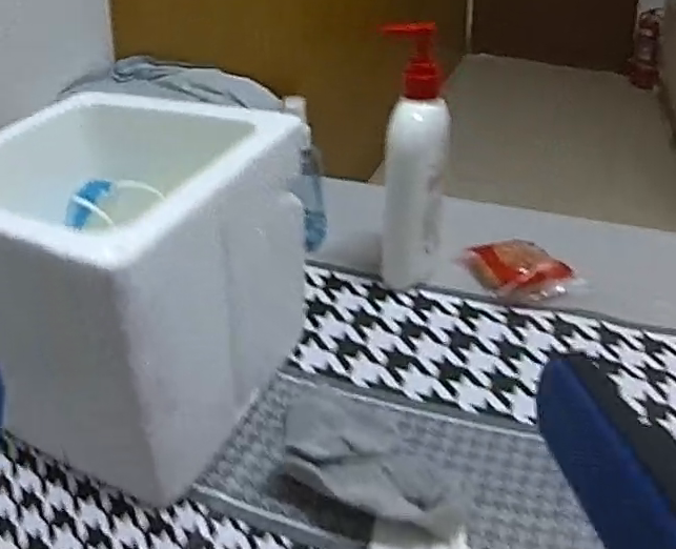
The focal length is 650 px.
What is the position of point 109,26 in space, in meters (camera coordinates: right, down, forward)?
(-0.651, -0.700, 1.664)

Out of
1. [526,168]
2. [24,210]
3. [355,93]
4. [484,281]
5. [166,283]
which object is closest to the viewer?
[166,283]

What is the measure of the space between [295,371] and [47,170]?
0.686 feet

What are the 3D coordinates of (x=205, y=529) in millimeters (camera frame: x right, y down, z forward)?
(-66, 137, 319)

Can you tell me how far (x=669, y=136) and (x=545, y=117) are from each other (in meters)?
0.63

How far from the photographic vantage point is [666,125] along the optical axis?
112.37 inches

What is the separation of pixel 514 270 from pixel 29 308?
0.35m

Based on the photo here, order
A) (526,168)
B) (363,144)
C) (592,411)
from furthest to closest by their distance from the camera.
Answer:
(526,168)
(363,144)
(592,411)

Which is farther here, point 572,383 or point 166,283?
point 166,283

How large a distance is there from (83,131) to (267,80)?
1260 millimetres

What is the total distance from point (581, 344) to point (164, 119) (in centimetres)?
32.7

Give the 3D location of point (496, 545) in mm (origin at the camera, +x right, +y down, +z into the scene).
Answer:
(85, 144, 311)

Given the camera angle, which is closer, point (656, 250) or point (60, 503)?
point (60, 503)

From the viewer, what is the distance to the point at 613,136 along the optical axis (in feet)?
8.97

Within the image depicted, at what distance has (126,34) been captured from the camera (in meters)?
1.67

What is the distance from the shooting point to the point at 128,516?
1.052ft

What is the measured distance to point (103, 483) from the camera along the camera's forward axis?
33.8 centimetres

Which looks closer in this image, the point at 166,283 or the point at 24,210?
the point at 166,283

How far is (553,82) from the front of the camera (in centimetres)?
337.1

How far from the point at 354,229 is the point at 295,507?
298 millimetres

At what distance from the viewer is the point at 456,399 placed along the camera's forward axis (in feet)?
1.33

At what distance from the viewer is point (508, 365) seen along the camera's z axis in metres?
0.43

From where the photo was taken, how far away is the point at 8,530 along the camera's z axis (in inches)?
11.86
